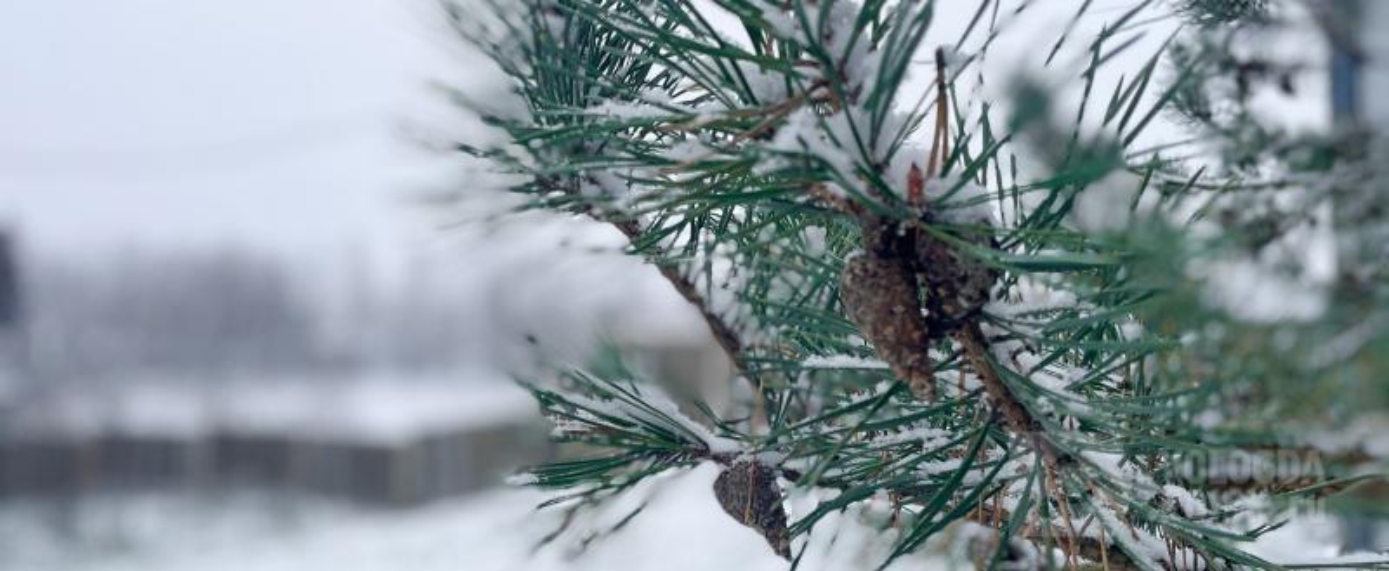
**How much depth separates pixel 1224,287 from the small pine cone at 889,316? Use centimetres.**
10.9 cm

**Can you tell me whether pixel 759,0 or pixel 1193,292 is closer to the camera?**
pixel 1193,292

**what is distance between pixel 759,0 and the small pine cone at 889,316
Use centimetres.**
9.4 cm

**Estimate the distance that separates pixel 1193,292 and pixel 1224,287. Use centimetres.**
0.9 cm

**distance camera pixel 806,157
Use centimetres.**
38.7 cm

